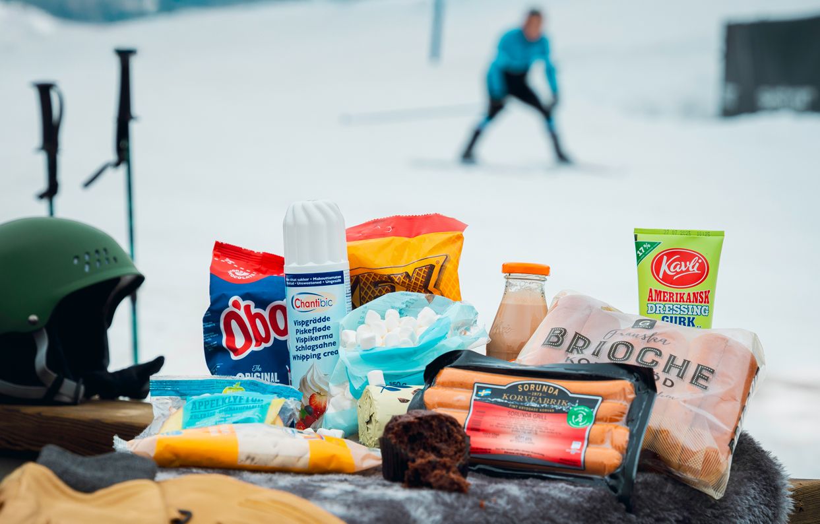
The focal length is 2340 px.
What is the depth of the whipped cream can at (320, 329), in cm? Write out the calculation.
Edges: (306, 201), (319, 424)
True span: about 20.7 cm
Span in the image = sqrt((319 - 306)^2 + (424 - 201)^2) = 223 px
Depth = focal length * true span / span in the image = 2340 * 20.7 / 223 = 217.2 cm
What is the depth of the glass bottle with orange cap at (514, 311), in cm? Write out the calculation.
Edges: (530, 262), (510, 360)
True span: about 9.3 cm
Span in the image = sqrt((530 - 510)^2 + (360 - 262)^2) = 100 px
Depth = focal length * true span / span in the image = 2340 * 9.3 / 100 = 217.6 cm
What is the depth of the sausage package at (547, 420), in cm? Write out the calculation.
Edges: (414, 394), (642, 445)
True span: about 20.2 cm
Span in the image = sqrt((642 - 414)^2 + (445 - 394)^2) = 234 px
Depth = focal length * true span / span in the image = 2340 * 20.2 / 234 = 202.0 cm
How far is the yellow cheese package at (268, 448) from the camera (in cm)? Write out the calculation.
Edges: (125, 443), (379, 453)
True span: about 22.0 cm
Span in the image = sqrt((379 - 125)^2 + (453 - 443)^2) = 254 px
Depth = focal length * true span / span in the image = 2340 * 22.0 / 254 = 202.7 cm
